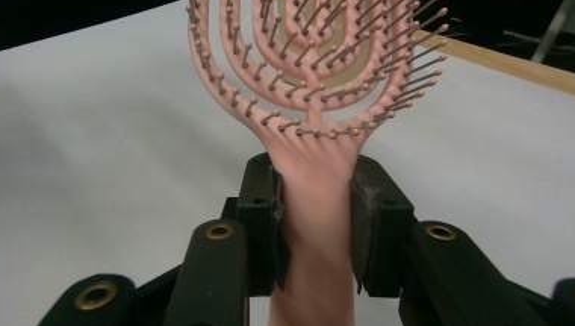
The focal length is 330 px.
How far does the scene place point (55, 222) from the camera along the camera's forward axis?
8.89 inches

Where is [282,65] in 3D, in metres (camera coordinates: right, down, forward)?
(-0.001, -0.023, 0.079)

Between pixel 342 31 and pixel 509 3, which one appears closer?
pixel 342 31

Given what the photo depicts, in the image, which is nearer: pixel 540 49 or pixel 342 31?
pixel 342 31

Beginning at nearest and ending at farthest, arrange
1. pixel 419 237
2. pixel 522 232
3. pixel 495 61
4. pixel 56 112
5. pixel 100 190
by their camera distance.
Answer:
pixel 419 237, pixel 522 232, pixel 100 190, pixel 56 112, pixel 495 61

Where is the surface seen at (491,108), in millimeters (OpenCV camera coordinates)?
(195, -52, 320)

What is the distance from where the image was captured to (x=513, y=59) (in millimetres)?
434

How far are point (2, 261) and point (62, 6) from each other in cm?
68.6

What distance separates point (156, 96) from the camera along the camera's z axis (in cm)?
34.2

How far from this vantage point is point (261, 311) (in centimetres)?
18.2

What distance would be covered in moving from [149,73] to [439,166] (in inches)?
12.70

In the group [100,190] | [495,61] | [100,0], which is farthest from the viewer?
[100,0]

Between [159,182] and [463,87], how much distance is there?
1.033 ft

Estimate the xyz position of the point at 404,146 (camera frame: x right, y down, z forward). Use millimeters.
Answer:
(99, -14, 281)

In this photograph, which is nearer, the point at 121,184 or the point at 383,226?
the point at 383,226

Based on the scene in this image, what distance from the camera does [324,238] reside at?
0.085 meters

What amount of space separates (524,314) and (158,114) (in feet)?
1.056

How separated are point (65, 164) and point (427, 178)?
0.961ft

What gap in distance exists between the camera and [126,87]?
1.169 ft

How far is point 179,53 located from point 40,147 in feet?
0.650

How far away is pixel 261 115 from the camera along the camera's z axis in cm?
7.8

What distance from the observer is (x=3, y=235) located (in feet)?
0.714

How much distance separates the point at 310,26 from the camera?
0.080 m
